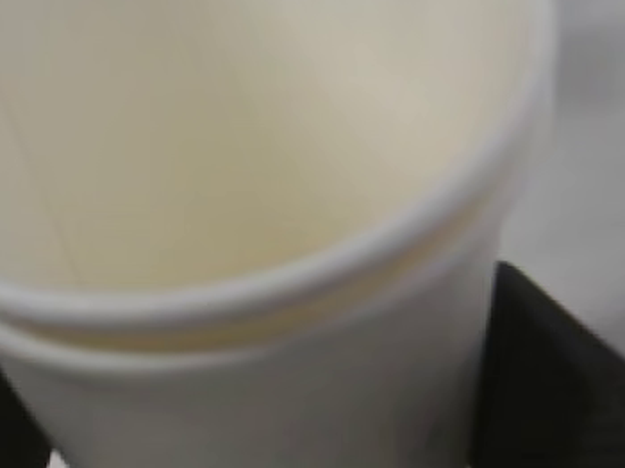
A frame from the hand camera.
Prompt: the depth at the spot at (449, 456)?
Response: 11.5 centimetres.

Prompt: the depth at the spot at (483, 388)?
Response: 11.3 centimetres.

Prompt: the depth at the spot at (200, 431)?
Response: 8.4 centimetres.

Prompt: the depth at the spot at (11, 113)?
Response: 11.5 centimetres.

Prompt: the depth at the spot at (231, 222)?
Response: 15.2 centimetres.

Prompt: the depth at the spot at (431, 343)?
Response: 8.9 centimetres.

